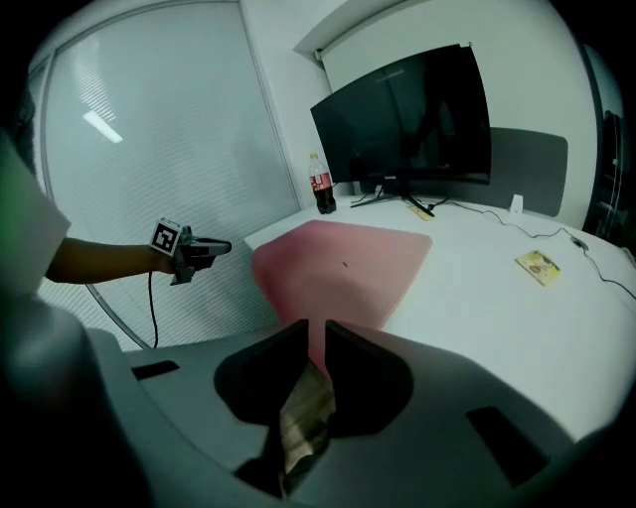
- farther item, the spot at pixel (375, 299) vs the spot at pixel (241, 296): The spot at pixel (241, 296).
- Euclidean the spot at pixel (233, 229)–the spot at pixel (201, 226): 0.144 m.
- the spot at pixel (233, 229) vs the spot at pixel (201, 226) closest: The spot at pixel (201, 226).
